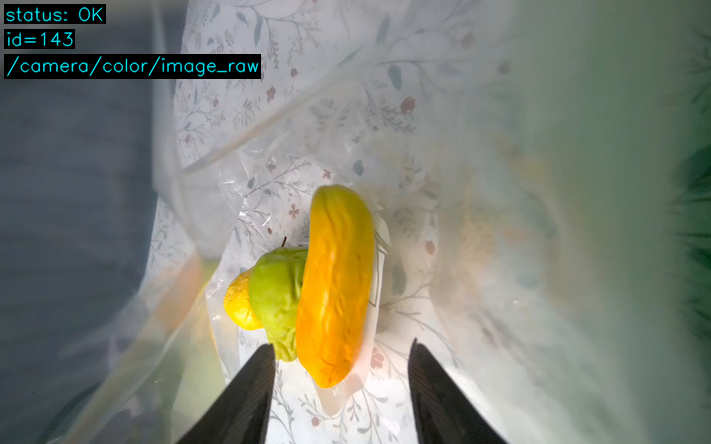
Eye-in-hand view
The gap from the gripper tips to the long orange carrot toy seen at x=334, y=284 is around 45 mm.
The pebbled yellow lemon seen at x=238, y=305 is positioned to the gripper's left.
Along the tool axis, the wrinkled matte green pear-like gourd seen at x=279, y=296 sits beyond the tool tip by 74 mm.
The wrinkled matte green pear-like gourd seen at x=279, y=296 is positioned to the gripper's left.
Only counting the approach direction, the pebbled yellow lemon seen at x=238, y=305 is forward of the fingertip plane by 105 mm.
